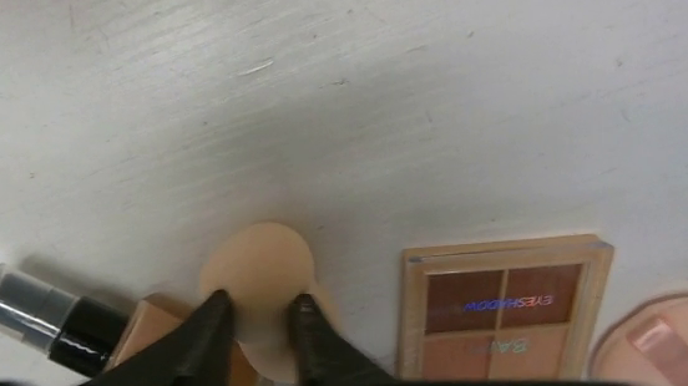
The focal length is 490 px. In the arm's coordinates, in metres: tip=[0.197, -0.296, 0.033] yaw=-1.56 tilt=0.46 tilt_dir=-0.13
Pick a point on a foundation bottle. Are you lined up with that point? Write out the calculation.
Foundation bottle: at (82, 334)
Spot straight below the gripper: (262, 303)
Gap right in the image ≈ -0.055 m
Gap up in the image ≈ -0.008 m
Image right, in the arm's axes = (cos(yaw), sin(yaw)) = (cos(-1.56), sin(-1.56)) = (0.011, -1.000)
Image up, in the arm's axes = (-sin(yaw), cos(yaw)) = (1.000, 0.011)
Move = gap right × image right + gap up × image up = -0.055 × (0.011, -1.000) + (-0.008) × (1.000, 0.011) = (-0.009, 0.055) m
Goal = tip + move = (0.197, -0.296) + (-0.009, 0.055) = (0.188, -0.241) m
Distance to move = √((-0.009)² + 0.055²) = 0.056 m
Lined up (within 0.02 m)? 0.056 ≥ 0.02, so no
